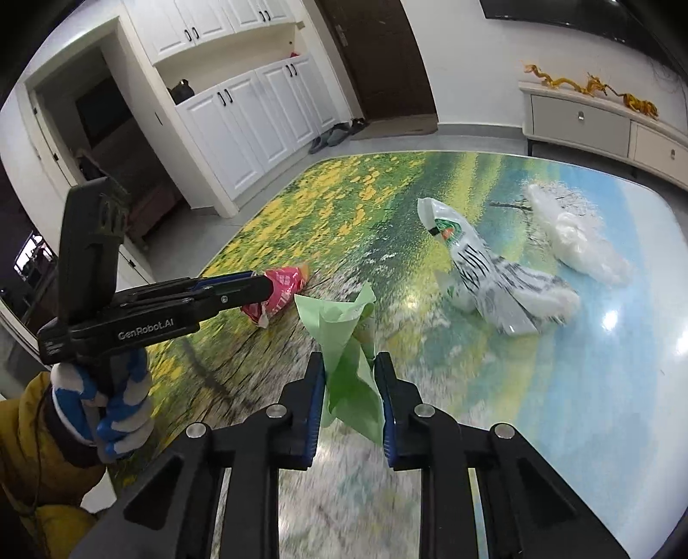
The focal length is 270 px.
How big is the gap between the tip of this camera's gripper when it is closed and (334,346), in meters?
0.030

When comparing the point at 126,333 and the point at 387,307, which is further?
the point at 387,307

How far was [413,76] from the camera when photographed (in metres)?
1.682

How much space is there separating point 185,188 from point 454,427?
2478 mm

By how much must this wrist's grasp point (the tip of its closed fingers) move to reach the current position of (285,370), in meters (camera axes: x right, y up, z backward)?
(-0.048, -0.019, -0.053)

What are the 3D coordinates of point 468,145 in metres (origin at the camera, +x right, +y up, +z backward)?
(0.725, 0.897, -1.318)

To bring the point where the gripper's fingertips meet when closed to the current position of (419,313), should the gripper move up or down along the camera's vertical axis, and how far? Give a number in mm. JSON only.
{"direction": "up", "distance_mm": 23}

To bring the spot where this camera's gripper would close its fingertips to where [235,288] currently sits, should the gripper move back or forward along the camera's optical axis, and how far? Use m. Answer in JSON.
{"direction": "forward", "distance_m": 0.033}

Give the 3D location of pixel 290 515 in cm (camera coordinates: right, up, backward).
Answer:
(-3.4, -12.9, -11.0)

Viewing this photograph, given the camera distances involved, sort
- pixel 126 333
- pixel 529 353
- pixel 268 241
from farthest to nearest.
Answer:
pixel 268 241 > pixel 529 353 > pixel 126 333

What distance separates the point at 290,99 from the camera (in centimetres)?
175.5

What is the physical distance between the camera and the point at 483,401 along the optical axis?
122 mm

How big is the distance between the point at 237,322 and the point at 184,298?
0.112 meters

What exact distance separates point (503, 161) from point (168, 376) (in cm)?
45.9

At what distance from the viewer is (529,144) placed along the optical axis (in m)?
1.013

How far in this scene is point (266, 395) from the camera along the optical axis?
17.2 centimetres

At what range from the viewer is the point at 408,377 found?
5.85 inches

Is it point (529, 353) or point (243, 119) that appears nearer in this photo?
point (529, 353)

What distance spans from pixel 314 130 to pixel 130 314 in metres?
2.471

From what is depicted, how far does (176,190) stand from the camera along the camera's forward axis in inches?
106.37

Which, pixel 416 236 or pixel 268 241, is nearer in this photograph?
pixel 416 236

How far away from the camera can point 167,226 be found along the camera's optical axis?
2.574m

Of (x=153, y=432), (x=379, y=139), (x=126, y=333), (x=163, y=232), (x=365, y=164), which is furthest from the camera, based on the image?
(x=163, y=232)

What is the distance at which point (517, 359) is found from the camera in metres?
0.128

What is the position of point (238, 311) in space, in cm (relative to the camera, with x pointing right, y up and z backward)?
(-10.9, -1.8, -24.5)

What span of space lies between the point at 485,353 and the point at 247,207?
1.919 meters

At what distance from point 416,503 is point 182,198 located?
3744mm
